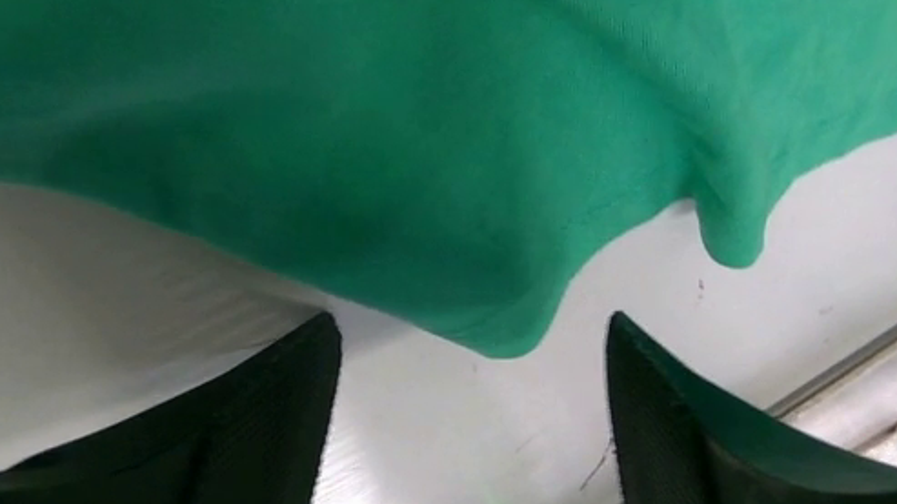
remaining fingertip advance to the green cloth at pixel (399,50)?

0.9 centimetres

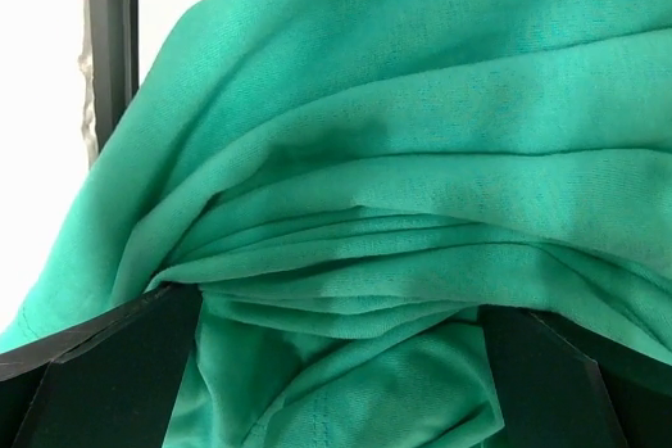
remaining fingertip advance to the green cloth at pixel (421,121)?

0.6 centimetres

